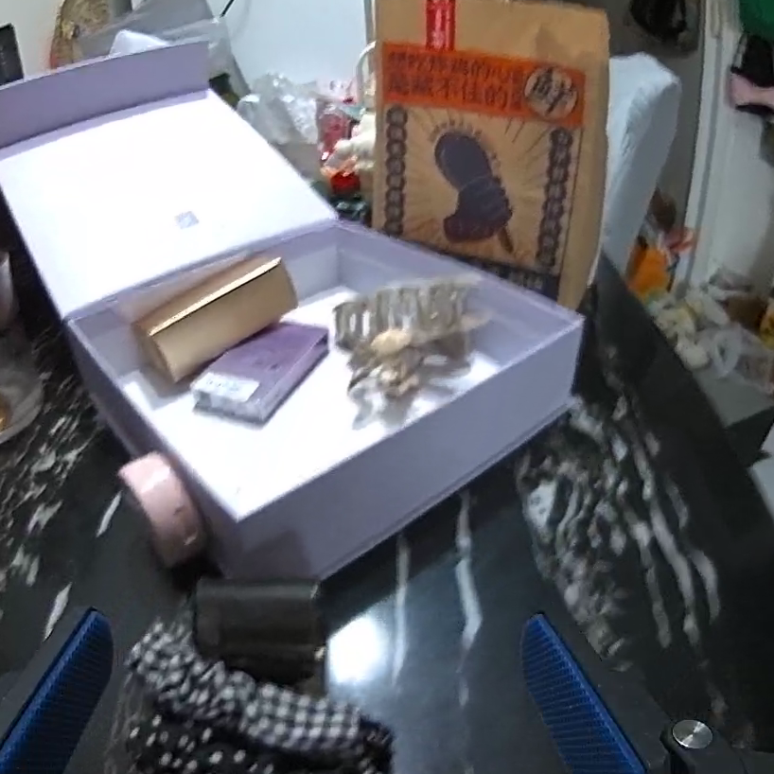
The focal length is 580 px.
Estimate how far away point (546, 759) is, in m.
0.177
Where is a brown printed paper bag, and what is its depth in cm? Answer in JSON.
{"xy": [489, 90], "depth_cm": 30.4}
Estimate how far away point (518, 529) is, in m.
0.261
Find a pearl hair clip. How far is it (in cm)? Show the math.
Position in the image: (395, 333)
Opposite edges: (349, 355), (485, 318)
Size in the image = sqrt((485 - 349)**2 + (355 - 318)**2) = 141 px
True size ~ 7.8 cm
Distance = focal length * true size / size in the image = 580 * 7.8 / 141 = 32.1 cm
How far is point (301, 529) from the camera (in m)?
0.223
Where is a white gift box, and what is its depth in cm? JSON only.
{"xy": [131, 180], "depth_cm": 40.1}
